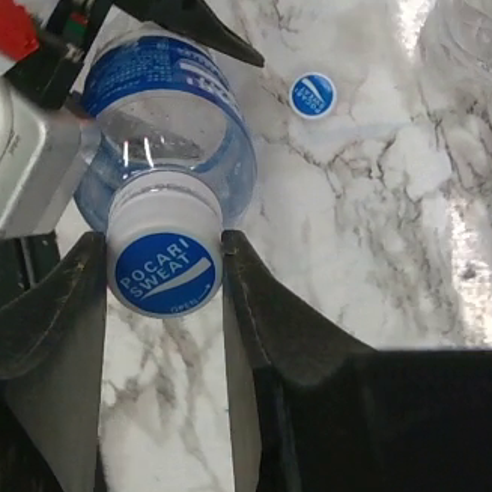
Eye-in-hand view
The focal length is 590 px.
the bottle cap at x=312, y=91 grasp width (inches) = 1
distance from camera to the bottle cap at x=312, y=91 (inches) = 14
